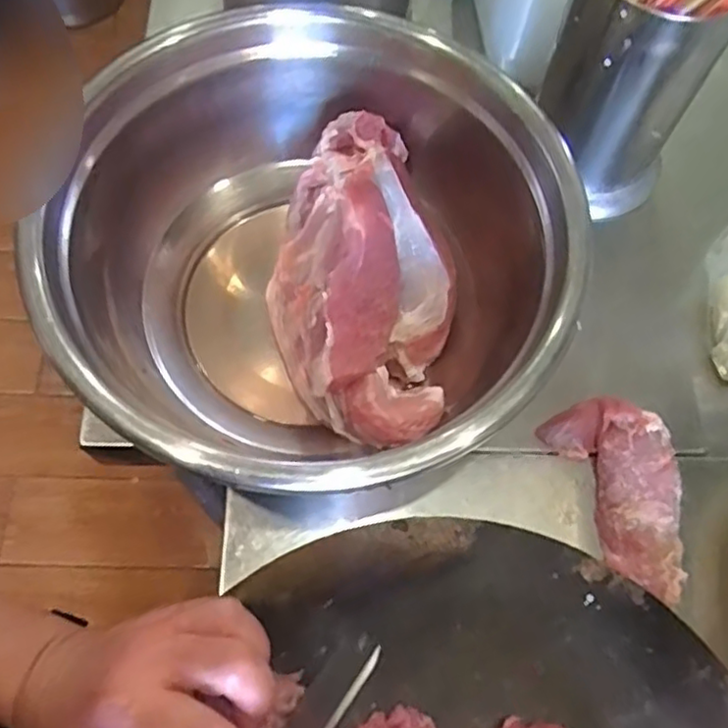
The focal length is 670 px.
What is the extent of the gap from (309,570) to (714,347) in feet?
1.13

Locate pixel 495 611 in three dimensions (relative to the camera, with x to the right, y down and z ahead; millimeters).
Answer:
(68, 127, 346)

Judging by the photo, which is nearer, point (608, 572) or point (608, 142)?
point (608, 572)

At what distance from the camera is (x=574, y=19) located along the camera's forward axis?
403 mm

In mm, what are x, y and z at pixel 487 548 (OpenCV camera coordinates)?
(66, 99, 361)

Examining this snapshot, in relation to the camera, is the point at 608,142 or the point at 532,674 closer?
the point at 532,674

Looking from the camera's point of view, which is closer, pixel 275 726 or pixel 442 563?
pixel 275 726

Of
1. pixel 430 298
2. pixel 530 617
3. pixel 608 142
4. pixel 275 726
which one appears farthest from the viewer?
pixel 608 142

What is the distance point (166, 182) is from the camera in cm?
44.2

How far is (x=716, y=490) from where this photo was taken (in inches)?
16.85

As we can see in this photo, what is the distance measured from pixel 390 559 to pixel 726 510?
224 millimetres

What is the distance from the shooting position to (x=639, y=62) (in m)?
0.40

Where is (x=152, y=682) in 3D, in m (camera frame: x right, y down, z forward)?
(-0.087, 0.131, 0.278)

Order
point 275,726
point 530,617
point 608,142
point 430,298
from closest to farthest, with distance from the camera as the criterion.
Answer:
1. point 275,726
2. point 530,617
3. point 430,298
4. point 608,142

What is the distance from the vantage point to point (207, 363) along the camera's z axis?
18.52 inches

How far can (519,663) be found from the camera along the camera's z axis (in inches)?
13.28

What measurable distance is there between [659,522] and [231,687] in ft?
0.86

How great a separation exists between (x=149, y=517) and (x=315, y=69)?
0.89m

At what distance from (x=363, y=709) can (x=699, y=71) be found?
410 millimetres

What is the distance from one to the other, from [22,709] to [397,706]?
0.557ft

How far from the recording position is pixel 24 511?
1.10 meters

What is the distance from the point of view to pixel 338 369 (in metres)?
0.35

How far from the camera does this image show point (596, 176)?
48.6cm
